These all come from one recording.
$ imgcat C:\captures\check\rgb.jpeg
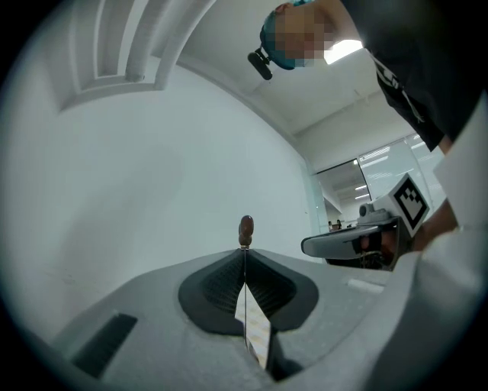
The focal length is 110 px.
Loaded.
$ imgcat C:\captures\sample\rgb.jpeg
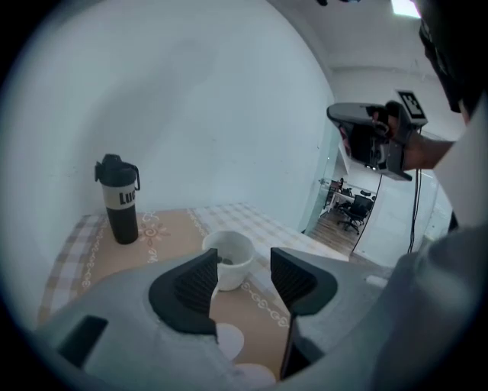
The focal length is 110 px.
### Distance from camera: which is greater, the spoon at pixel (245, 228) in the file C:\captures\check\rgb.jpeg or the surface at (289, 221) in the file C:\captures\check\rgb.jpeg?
As for the spoon at pixel (245, 228) in the file C:\captures\check\rgb.jpeg and the surface at (289, 221) in the file C:\captures\check\rgb.jpeg, the farther away is the surface at (289, 221) in the file C:\captures\check\rgb.jpeg.

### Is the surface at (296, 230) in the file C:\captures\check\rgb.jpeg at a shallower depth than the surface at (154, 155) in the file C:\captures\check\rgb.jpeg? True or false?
False.

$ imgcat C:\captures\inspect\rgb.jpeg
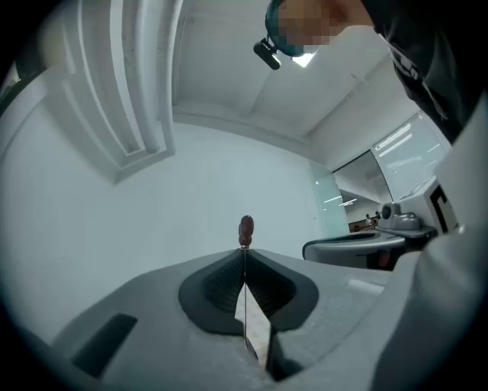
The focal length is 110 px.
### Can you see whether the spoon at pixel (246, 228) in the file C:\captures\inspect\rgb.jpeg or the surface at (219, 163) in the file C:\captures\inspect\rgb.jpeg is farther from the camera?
Out of the spoon at pixel (246, 228) in the file C:\captures\inspect\rgb.jpeg and the surface at (219, 163) in the file C:\captures\inspect\rgb.jpeg, the one further from the camera is the surface at (219, 163) in the file C:\captures\inspect\rgb.jpeg.

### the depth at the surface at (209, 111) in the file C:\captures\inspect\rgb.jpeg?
The range from the camera to the surface at (209, 111) in the file C:\captures\inspect\rgb.jpeg is 169.4 cm.

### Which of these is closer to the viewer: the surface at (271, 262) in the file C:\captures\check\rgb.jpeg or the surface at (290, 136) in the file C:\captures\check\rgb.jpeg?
Comparing how far the surface at (271, 262) in the file C:\captures\check\rgb.jpeg and the surface at (290, 136) in the file C:\captures\check\rgb.jpeg are from the camera, the nearer is the surface at (271, 262) in the file C:\captures\check\rgb.jpeg.

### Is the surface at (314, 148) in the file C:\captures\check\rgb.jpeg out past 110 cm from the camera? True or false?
True.

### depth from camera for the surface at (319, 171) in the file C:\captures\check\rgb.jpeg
The distance between the camera and the surface at (319, 171) in the file C:\captures\check\rgb.jpeg comes out to 218.6 cm.

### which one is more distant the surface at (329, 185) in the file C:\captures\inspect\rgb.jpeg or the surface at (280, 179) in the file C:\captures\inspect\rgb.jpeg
For the surface at (329, 185) in the file C:\captures\inspect\rgb.jpeg versus the surface at (280, 179) in the file C:\captures\inspect\rgb.jpeg, the deeper object is the surface at (329, 185) in the file C:\captures\inspect\rgb.jpeg.

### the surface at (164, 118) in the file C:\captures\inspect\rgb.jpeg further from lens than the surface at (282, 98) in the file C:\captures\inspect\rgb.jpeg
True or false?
False.

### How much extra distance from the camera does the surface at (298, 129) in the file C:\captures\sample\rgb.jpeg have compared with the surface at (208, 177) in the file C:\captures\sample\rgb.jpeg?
The offset in depth of the surface at (298, 129) in the file C:\captures\sample\rgb.jpeg relative to the surface at (208, 177) in the file C:\captures\sample\rgb.jpeg is 33.6 cm.

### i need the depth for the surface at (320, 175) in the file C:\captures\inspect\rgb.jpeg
The distance between the camera and the surface at (320, 175) in the file C:\captures\inspect\rgb.jpeg comes out to 187.6 cm.

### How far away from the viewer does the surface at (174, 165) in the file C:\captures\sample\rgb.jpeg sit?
Along the camera's viewing axis, the surface at (174, 165) in the file C:\captures\sample\rgb.jpeg is 42.9 cm out.

